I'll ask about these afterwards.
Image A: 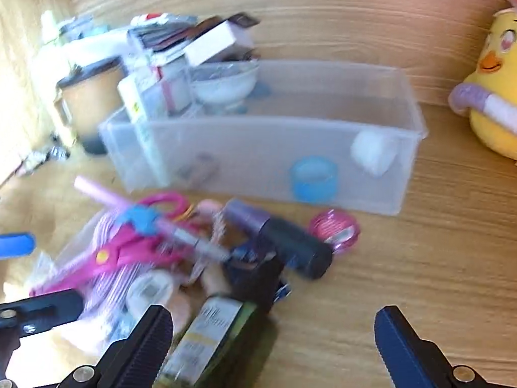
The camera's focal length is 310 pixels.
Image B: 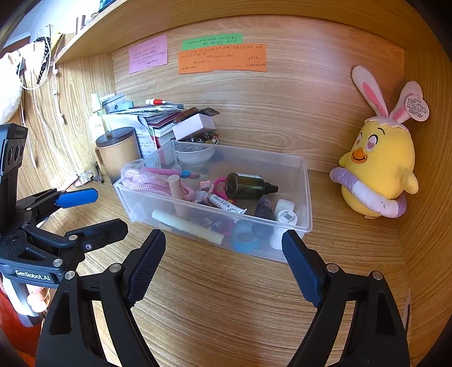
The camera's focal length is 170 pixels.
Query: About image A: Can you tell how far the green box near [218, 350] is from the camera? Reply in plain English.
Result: The camera sees the green box near [218, 350] at a depth of 12.1 centimetres.
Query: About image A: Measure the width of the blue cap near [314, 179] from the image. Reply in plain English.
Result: The width of the blue cap near [314, 179] is 3.5 centimetres.
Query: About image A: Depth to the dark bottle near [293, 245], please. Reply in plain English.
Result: The range from the camera to the dark bottle near [293, 245] is 18.3 centimetres.
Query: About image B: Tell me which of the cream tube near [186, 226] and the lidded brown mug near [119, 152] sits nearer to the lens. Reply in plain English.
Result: Between the lidded brown mug near [119, 152] and the cream tube near [186, 226], the nearer to the camera turns out to be the cream tube.
